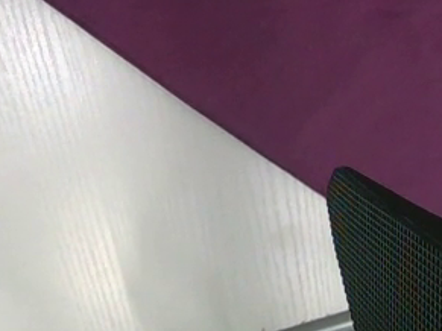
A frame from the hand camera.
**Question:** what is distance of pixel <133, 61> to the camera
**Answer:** 251 mm

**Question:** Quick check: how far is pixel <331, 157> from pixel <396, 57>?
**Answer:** 59 mm

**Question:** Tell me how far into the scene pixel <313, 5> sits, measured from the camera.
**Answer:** 260 mm

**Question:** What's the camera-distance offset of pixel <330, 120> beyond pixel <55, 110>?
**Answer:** 44 mm

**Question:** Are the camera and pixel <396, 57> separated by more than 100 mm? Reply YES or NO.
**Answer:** YES

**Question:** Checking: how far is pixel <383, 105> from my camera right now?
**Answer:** 301 mm

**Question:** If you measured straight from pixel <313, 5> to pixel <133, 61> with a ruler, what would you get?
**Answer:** 83 mm

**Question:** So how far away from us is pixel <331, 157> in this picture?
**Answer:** 311 mm

